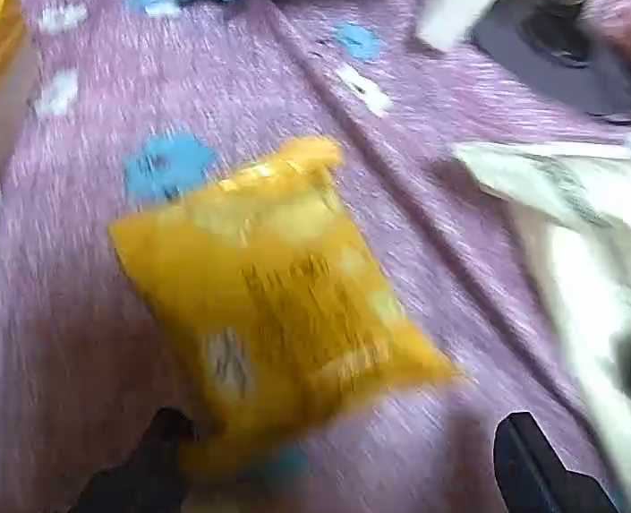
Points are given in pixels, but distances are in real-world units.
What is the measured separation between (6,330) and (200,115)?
0.083m

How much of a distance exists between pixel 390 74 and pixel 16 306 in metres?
0.133

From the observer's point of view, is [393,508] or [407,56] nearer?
[393,508]

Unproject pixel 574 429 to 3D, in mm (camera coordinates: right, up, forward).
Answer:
(65, -43, 123)

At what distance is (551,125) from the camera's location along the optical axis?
6.84 inches

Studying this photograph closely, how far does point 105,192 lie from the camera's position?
5.63 inches

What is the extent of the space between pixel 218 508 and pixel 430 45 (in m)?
0.159

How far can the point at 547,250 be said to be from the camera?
0.455 ft

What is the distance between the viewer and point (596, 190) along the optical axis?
13.2cm

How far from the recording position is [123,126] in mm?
155

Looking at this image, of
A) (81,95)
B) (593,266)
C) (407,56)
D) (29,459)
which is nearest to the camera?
(29,459)

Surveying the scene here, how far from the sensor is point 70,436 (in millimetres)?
112

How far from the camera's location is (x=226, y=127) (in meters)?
0.159

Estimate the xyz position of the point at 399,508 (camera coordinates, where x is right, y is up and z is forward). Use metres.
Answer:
(0.018, -0.056, 0.112)

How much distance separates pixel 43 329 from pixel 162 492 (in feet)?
0.192

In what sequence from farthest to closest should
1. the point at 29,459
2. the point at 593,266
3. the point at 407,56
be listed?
the point at 407,56
the point at 593,266
the point at 29,459

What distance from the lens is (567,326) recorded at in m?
0.132

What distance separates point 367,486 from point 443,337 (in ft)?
0.137

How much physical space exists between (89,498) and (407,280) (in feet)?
0.305

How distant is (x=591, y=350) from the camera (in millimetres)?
129

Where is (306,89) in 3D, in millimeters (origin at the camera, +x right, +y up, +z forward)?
(-3, 53, 169)

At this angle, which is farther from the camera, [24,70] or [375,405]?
[24,70]

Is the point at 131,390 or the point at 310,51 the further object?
the point at 310,51
